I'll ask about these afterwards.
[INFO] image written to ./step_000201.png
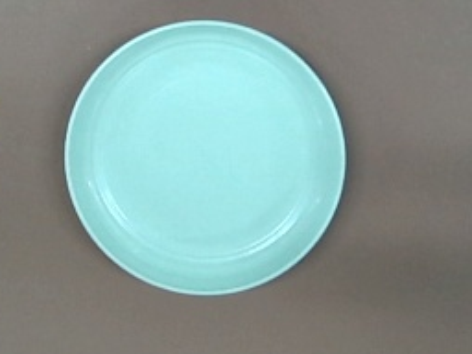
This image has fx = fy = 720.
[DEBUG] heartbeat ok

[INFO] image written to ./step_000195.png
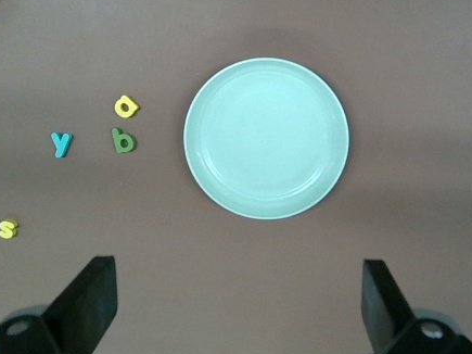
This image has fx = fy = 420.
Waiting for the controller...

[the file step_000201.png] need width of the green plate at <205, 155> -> The green plate at <205, 155> has a width of 20.0 centimetres.
